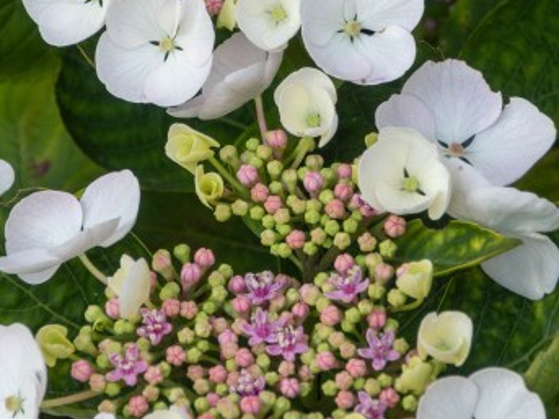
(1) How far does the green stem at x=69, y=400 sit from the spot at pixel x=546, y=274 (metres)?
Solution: 0.119 metres
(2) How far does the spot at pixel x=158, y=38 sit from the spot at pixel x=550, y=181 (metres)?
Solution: 0.139 metres
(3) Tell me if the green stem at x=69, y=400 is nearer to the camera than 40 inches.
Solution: yes
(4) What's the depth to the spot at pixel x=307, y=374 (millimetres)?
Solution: 508 millimetres
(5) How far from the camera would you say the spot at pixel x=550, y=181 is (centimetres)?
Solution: 62.4 centimetres
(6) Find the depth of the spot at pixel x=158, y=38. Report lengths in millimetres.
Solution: 546 millimetres
